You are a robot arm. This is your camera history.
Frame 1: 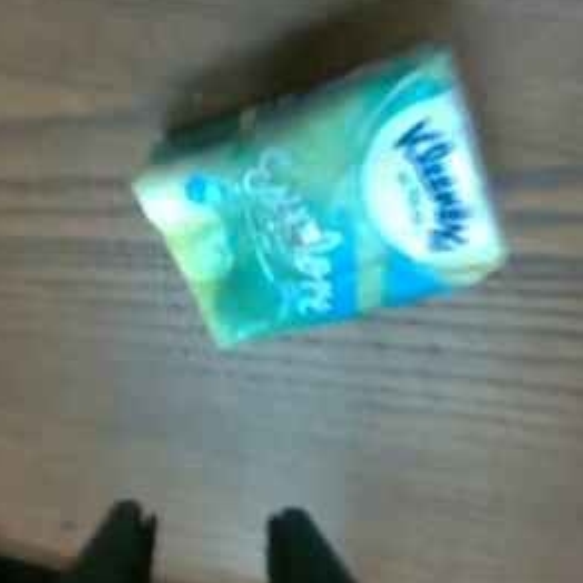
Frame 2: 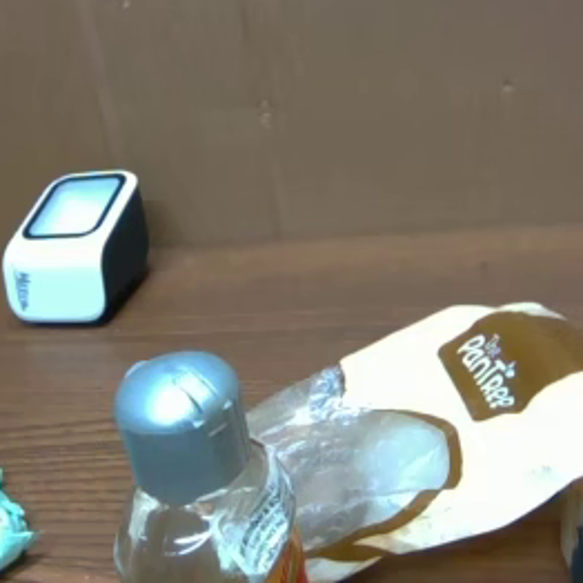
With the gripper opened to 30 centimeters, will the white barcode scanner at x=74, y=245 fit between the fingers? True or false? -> True.
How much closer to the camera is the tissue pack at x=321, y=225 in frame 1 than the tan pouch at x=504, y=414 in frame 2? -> 11.6 centimeters.
